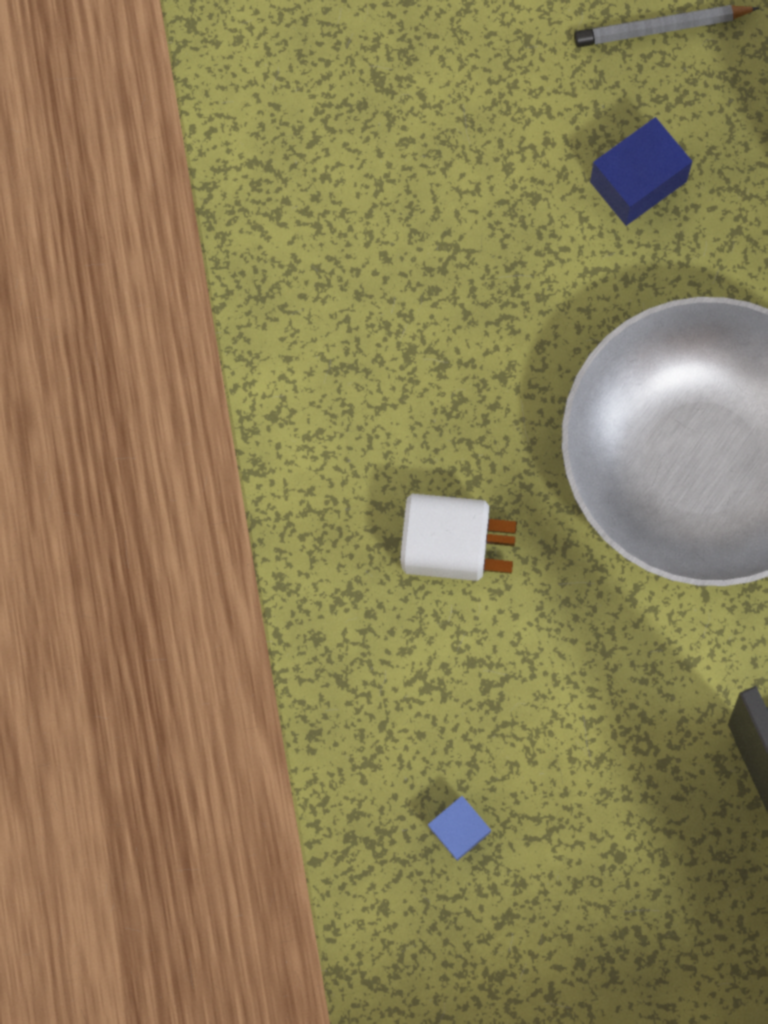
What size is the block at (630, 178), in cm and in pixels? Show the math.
Real span ≈ 5.1 cm
Edges: (603, 198), (677, 144)
Apparent span = √((677 − 603)² + (198 − 144)²) = 92 px
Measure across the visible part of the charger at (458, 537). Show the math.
Real span ≈ 6.0 cm
Edges: (403, 532), (514, 544)
Apparent span = √((514 − 403)² + (544 − 532)²) = 112 px
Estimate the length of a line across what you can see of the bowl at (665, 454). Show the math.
Real span ≈ 14.8 cm
Edges: (665, 304), (665, 576)
Apparent span = 576 − 304 = 272 px
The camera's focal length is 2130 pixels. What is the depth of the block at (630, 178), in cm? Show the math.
Distance from the camera = focal length × real span ÷ apparent span = 2130 × 5.1 ÷ 92 = 118.1 cm
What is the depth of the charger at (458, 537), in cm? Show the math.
Distance from the camera = focal length × real span ÷ apparent span = 2130 × 6.0 ÷ 112 = 114.1 cm
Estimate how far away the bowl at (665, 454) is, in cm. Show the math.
Distance from the camera = focal length × real span ÷ apparent span = 2130 × 14.8 ÷ 272 = 115.9 cm
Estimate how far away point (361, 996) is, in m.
1.120
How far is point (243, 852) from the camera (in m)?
1.986
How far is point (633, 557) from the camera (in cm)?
111.6
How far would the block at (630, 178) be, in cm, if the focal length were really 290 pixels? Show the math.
Distance from the camera = focal length × real span ÷ apparent span = 290 × 5.1 ÷ 92 = 16.1 cm
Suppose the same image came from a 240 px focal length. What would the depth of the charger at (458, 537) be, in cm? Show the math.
Distance from the camera = focal length × real span ÷ apparent span = 240 × 6.0 ÷ 112 = 12.9 cm
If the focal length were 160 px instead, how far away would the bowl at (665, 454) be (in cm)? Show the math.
Distance from the camera = focal length × real span ÷ apparent span = 160 × 14.8 ÷ 272 = 8.7 cm
